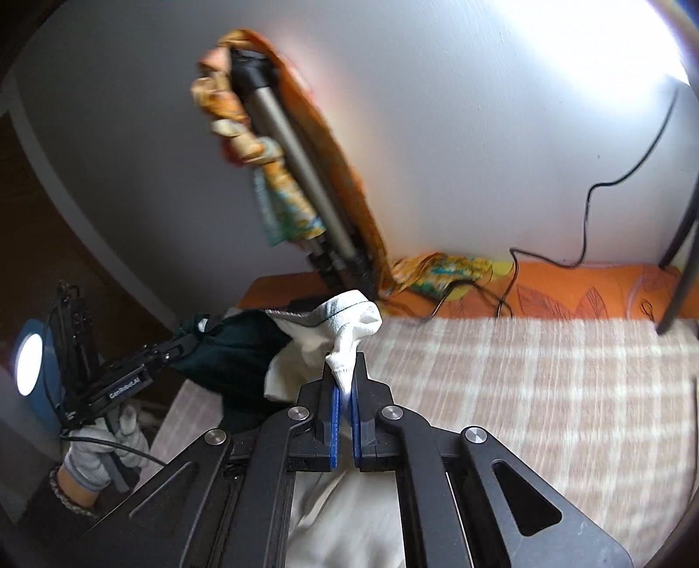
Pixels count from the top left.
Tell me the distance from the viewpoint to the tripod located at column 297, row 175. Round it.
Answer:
~27 cm.
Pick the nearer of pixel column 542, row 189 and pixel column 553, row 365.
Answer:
Pixel column 553, row 365.
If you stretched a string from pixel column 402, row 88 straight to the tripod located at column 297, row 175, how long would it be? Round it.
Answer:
~14 cm.
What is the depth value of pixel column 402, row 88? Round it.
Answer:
~21 cm.
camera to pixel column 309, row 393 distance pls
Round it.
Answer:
~9 cm.
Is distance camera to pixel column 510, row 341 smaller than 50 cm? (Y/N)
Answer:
Y.
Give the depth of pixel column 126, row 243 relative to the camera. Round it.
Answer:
~95 cm.
